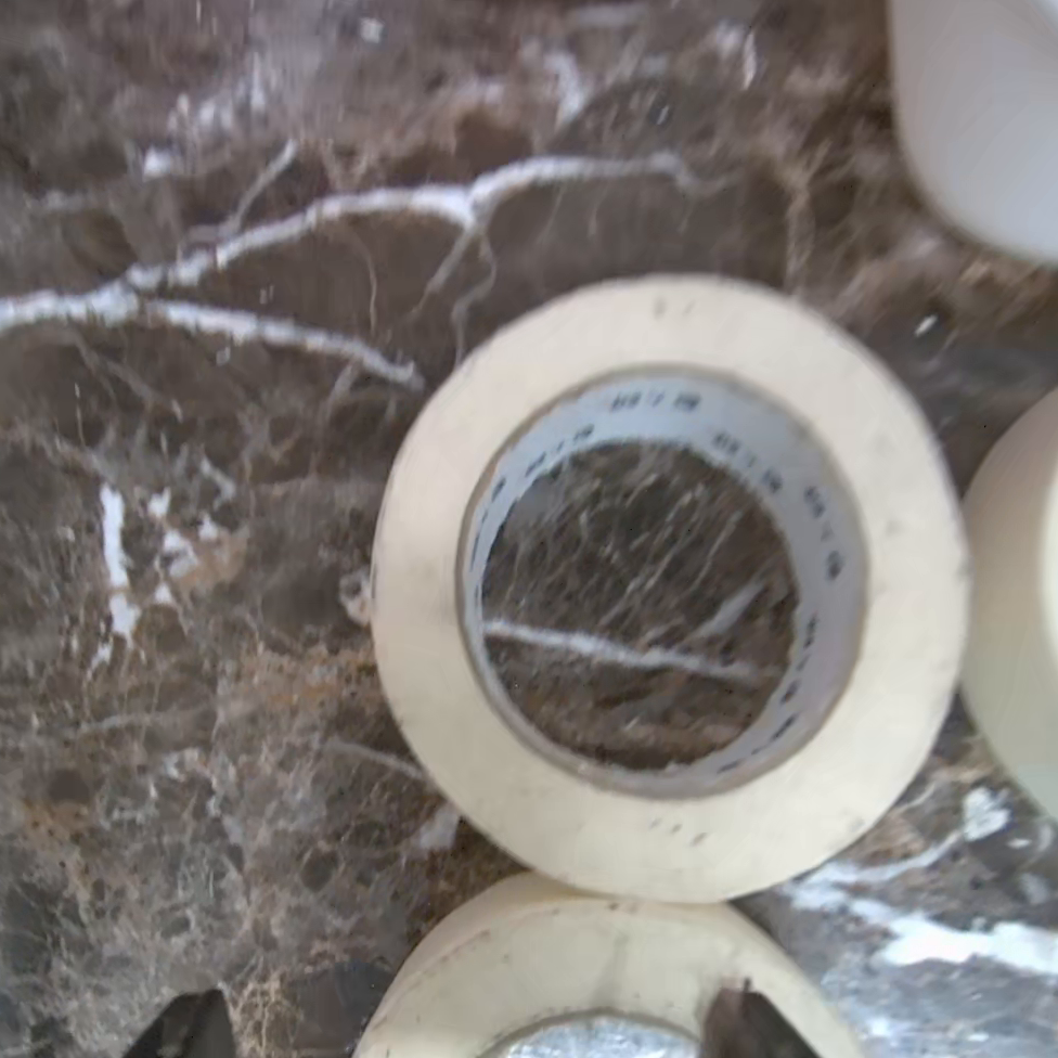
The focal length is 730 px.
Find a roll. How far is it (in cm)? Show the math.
Position in the image: (701, 364)
Endpoints: (669, 278), (669, 900)
Apparent size = 900 - 278 = 622 px
True size ~ 11.5 cm
Distance = focal length * true size / apparent size = 730 * 11.5 / 622 = 13.5 cm
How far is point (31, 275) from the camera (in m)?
0.210
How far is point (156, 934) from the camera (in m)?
0.186
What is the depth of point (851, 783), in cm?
13.6
